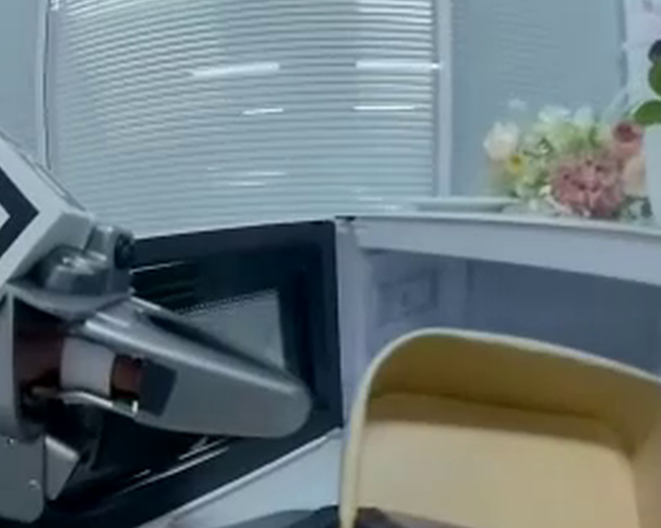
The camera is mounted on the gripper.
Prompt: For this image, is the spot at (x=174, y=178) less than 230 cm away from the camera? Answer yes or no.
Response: yes

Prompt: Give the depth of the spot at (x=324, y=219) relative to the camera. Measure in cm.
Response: 36.5 cm

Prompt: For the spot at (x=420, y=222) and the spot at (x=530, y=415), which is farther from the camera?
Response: the spot at (x=420, y=222)

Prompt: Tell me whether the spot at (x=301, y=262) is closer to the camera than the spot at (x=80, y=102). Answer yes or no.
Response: yes

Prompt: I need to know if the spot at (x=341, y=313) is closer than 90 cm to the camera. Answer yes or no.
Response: yes

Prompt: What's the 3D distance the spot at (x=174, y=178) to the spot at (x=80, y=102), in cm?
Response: 36.0 cm

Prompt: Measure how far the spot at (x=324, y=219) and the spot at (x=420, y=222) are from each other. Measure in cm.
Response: 9.6 cm

